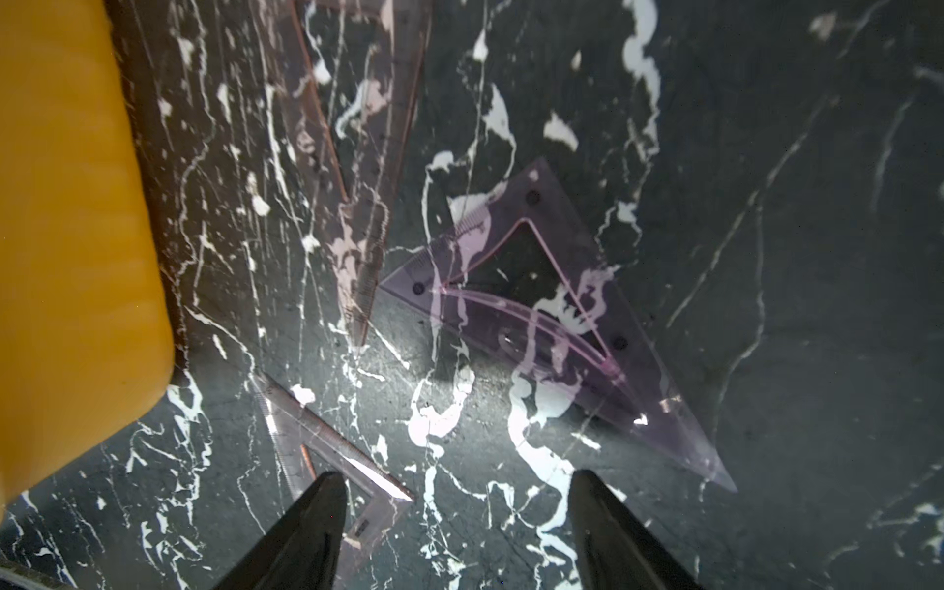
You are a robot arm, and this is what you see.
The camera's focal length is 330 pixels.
- hand lateral shift for the brownish set square at x=358, y=169 (metres): left by 0.035
- gripper move toward the purple set square at x=535, y=326 (metres): right by 0.025; up by 0.031; forward by 0.032
- the brownish set square at x=358, y=169 vertical displacement from end effector boresight, wrist camera (metres): up by 0.075
- camera range to the brownish set square at x=358, y=169 (metres): 0.111
